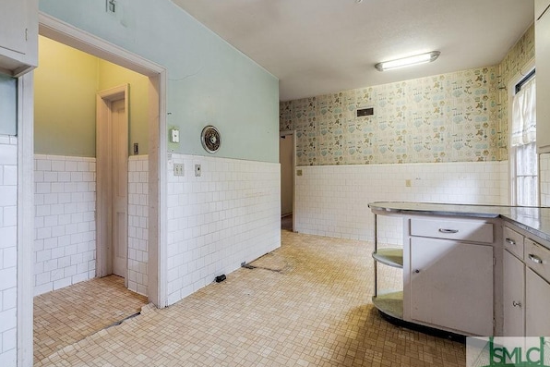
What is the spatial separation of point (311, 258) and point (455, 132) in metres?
3.00

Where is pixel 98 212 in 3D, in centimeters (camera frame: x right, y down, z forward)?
(-203, 33, 291)

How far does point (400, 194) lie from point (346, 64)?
2.33 metres

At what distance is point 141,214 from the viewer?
251 centimetres

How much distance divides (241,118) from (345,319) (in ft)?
8.27

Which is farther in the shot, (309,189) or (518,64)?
(309,189)

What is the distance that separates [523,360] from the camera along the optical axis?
1.38 metres

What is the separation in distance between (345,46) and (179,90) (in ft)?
6.95

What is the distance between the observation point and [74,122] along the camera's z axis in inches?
108

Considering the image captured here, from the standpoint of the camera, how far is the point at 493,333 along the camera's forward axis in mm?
1683

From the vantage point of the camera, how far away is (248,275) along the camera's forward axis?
305 centimetres

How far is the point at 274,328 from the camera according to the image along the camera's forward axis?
1.98 m

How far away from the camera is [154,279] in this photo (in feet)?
7.48

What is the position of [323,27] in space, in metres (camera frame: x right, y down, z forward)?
(0.52, -1.68, 2.77)

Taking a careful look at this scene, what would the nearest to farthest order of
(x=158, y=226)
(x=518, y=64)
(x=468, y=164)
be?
1. (x=158, y=226)
2. (x=518, y=64)
3. (x=468, y=164)

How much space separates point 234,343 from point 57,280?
2.14 m

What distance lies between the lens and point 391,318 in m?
2.05

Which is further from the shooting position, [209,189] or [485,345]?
[209,189]

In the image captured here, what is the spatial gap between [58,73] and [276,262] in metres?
3.30

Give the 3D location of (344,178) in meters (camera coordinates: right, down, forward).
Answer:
(1.31, -0.09, 4.88)

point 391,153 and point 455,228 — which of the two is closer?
point 455,228

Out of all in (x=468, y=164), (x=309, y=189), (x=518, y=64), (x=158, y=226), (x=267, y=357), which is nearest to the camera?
(x=267, y=357)

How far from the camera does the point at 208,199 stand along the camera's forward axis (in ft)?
9.16
